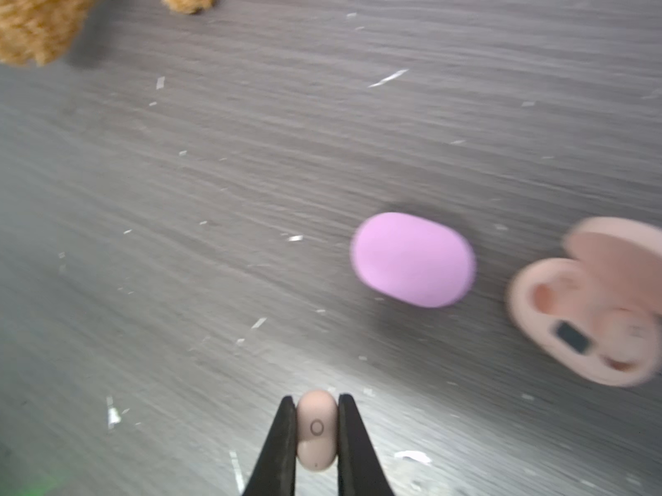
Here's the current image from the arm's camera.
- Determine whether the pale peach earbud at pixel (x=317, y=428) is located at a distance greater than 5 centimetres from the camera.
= yep
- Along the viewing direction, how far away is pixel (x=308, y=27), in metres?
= 0.207
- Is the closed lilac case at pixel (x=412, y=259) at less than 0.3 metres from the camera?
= yep
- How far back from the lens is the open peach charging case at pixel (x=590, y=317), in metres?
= 0.133
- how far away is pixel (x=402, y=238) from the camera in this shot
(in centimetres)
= 14.5
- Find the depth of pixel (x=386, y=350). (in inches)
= 6.4
